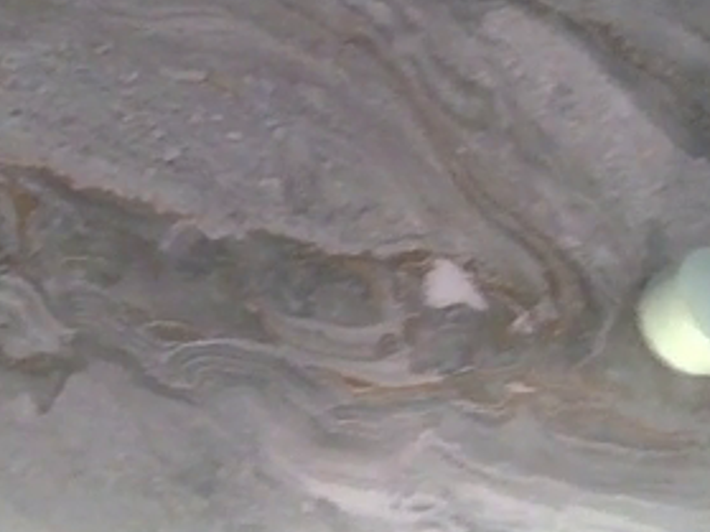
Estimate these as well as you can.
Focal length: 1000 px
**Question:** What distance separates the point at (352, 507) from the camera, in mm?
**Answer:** 270 millimetres.

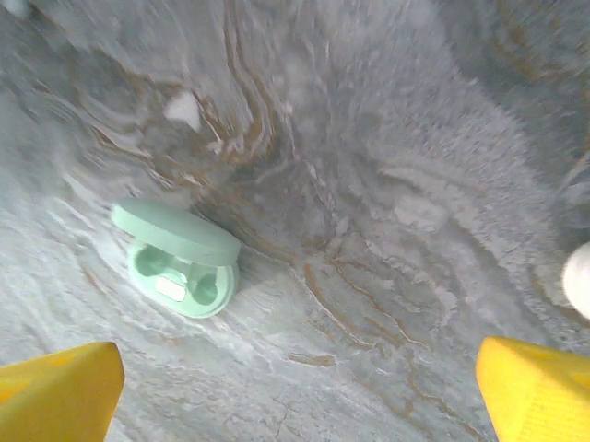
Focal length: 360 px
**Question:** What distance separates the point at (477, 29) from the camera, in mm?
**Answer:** 163 millimetres.

